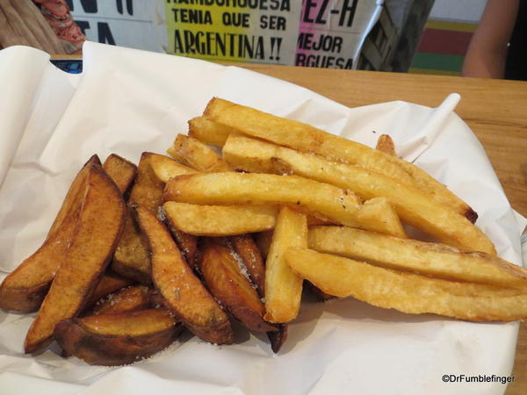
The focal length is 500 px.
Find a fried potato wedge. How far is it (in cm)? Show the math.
Pixel: (365, 188)
Opposite edges: (228, 138), (492, 243)
Span in the image = √((492 - 228)² + (243 - 138)²) = 284 px
Physical span ≈ 11.0 cm
Depth = focal length × physical span / span in the image = 500 × 11.0 / 284 = 19.4 cm
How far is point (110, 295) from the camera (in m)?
0.205
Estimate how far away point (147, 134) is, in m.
0.261
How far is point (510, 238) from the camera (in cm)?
21.3
